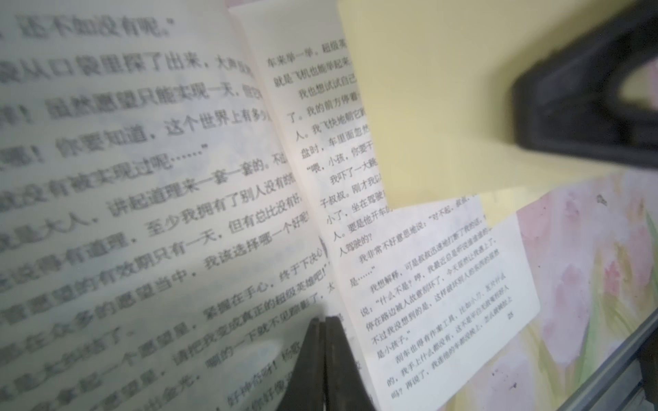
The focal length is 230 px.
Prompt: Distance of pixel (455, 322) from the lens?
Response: Around 13.2 cm.

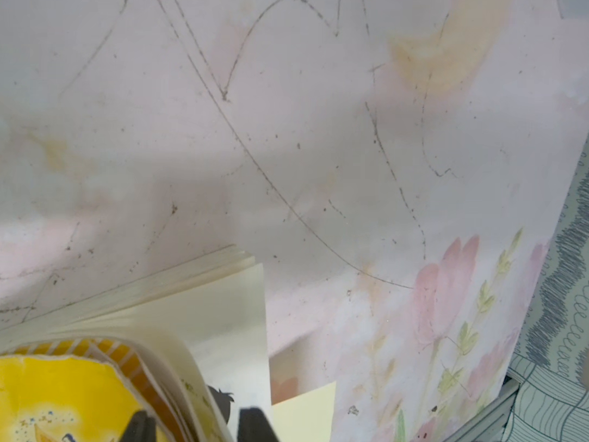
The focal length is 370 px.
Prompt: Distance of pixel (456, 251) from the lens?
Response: Around 35.7 cm.

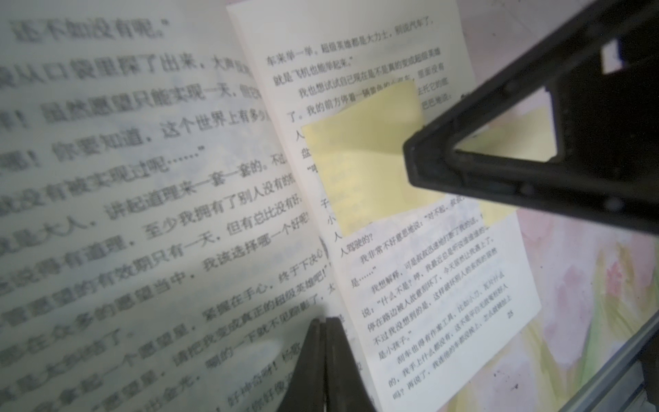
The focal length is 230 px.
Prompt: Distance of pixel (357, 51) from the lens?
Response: Around 10.8 cm.

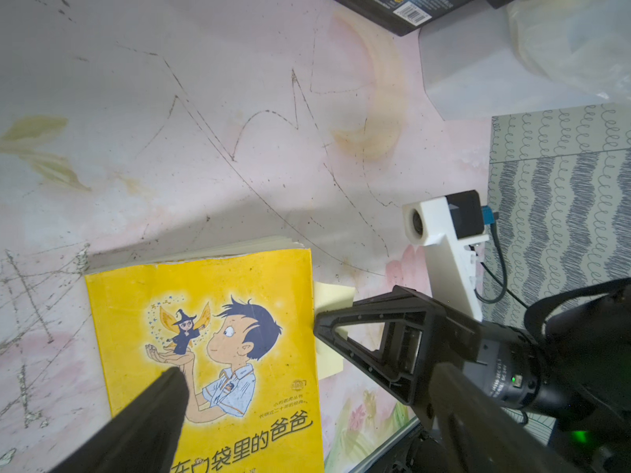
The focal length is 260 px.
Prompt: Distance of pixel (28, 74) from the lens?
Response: Around 14.3 cm.

